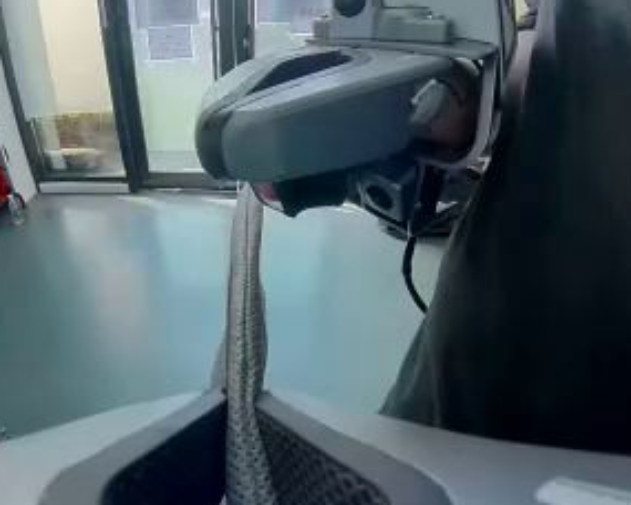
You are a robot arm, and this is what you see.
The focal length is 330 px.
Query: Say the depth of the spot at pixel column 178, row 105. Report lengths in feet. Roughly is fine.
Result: Around 7 feet
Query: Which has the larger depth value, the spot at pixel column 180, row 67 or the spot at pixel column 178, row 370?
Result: The spot at pixel column 180, row 67
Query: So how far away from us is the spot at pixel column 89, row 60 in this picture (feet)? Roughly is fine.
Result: Around 6 feet
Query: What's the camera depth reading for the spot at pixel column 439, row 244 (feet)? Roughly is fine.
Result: Around 7 feet
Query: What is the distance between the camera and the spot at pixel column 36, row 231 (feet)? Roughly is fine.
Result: Around 6 feet
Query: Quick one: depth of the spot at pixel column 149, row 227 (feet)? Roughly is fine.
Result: Around 6 feet
